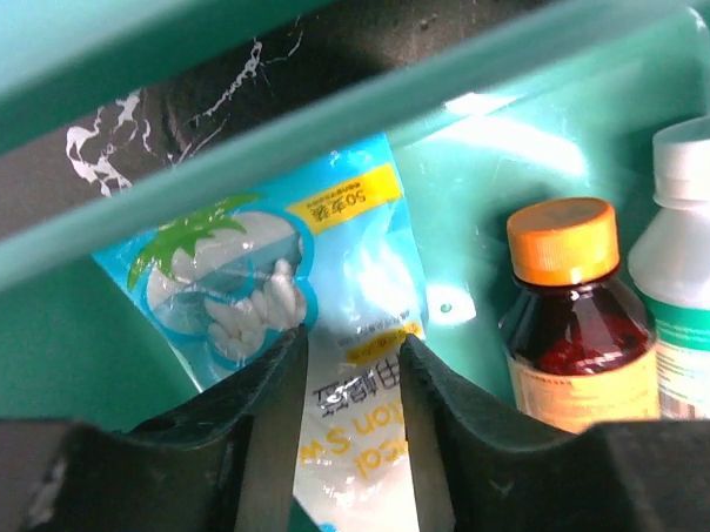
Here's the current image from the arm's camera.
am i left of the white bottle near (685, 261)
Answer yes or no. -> Yes
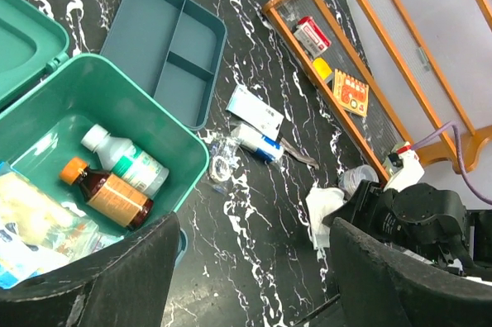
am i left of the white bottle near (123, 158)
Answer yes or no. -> No
